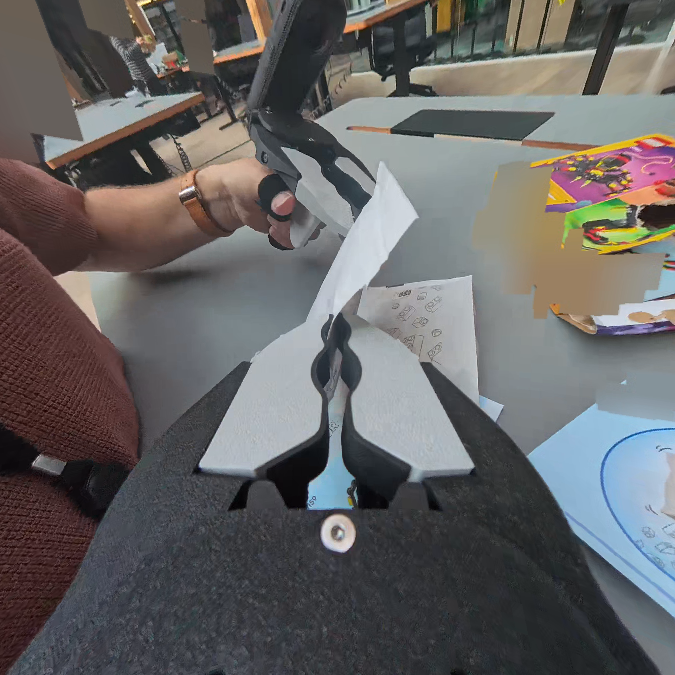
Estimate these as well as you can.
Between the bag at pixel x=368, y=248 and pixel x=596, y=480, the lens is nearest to the bag at pixel x=368, y=248.
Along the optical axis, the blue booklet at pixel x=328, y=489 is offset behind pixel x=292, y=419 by 0.11m.
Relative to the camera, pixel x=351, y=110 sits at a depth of 0.69m.
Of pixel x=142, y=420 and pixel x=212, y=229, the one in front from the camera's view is pixel x=142, y=420.
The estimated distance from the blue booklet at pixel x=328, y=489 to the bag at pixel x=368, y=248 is 0.15m.
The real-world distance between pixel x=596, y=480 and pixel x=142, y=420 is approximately 0.33m.
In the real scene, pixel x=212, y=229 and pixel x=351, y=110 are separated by 0.58m, point to point.
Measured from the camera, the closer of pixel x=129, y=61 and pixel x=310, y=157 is pixel x=310, y=157.
